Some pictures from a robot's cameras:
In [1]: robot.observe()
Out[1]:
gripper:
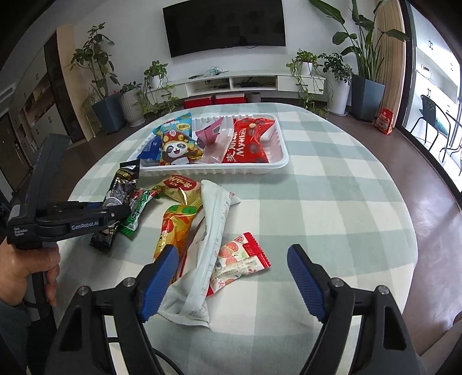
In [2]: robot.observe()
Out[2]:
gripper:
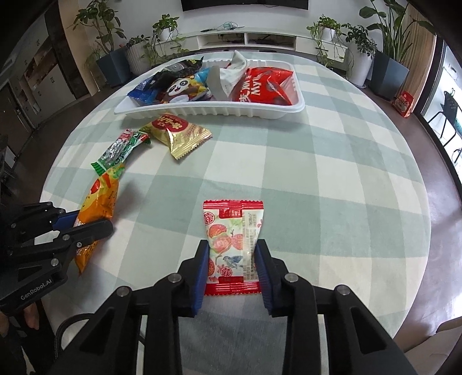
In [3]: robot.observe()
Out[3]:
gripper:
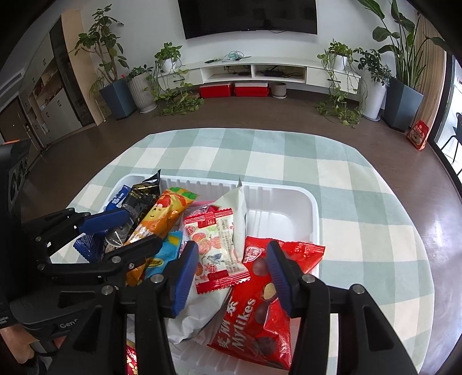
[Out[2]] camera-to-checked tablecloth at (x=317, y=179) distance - 15 centimetres
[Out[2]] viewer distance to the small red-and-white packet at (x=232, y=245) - 12 centimetres
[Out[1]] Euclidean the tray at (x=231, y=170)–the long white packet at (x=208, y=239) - 13 centimetres
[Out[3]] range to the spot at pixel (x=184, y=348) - 12 centimetres
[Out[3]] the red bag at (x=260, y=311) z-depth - 10 centimetres
